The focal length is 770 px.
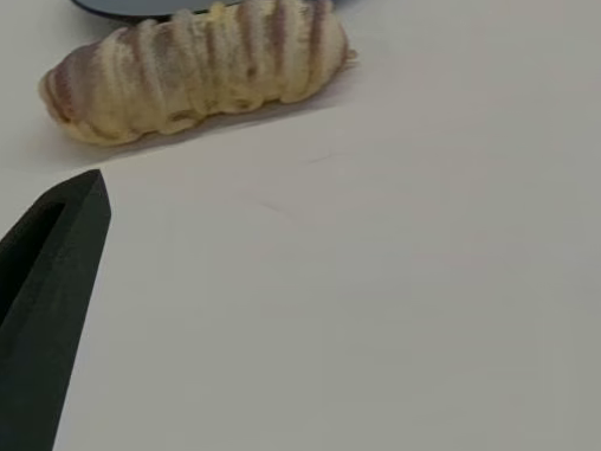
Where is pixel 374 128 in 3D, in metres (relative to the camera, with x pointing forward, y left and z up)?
(0.348, -0.034, 0.044)

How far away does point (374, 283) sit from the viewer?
279 mm

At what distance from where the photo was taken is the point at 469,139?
327 millimetres

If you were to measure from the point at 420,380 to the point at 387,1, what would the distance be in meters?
0.262

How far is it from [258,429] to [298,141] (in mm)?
152

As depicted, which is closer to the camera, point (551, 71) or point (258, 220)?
point (258, 220)

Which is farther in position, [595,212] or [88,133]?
[88,133]

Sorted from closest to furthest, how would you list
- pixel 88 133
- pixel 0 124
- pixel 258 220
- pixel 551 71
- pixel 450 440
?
pixel 450 440
pixel 258 220
pixel 551 71
pixel 88 133
pixel 0 124

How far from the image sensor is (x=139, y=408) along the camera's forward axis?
26.3 cm

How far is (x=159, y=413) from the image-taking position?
0.851 ft

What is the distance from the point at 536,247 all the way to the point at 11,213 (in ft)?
0.790

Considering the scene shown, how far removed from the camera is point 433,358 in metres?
0.248

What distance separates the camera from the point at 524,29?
38.1cm

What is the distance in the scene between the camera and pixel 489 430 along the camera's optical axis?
0.224 meters

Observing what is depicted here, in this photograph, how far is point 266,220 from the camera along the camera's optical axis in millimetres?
319

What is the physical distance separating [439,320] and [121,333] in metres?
0.119

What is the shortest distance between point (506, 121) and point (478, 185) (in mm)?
43

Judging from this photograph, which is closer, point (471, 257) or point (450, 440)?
point (450, 440)

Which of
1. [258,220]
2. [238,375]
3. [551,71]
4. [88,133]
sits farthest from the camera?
[88,133]

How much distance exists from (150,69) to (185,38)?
22 mm

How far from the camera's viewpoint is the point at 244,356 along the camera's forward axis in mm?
269

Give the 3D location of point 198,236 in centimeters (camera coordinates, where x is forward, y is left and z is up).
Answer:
(32.2, 4.2, -0.4)

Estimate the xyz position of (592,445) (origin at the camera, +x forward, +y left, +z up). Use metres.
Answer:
(0.213, -0.083, -0.063)
